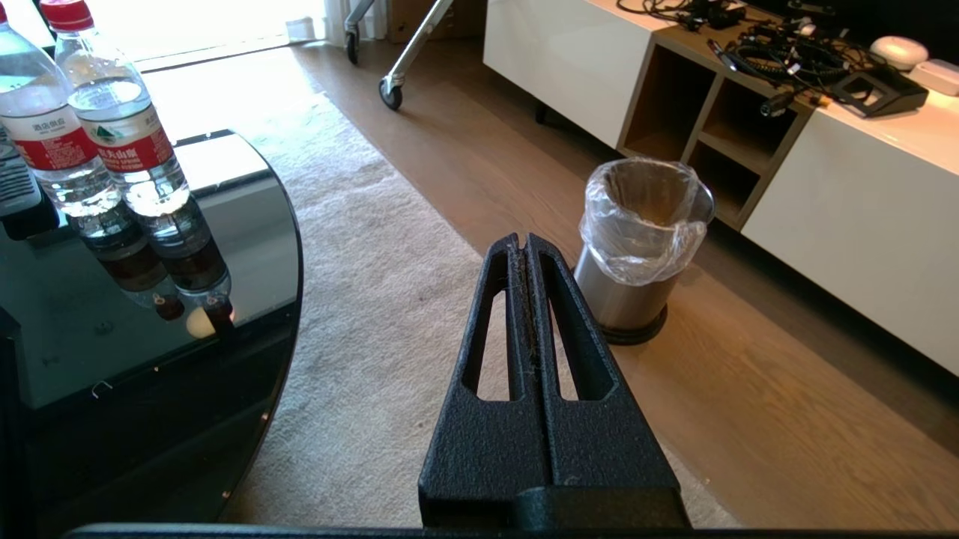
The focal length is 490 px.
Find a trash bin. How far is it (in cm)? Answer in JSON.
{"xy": [620, 272], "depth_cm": 81.4}
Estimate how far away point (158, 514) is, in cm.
31.9
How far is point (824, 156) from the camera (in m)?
0.882
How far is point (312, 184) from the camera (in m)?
1.298
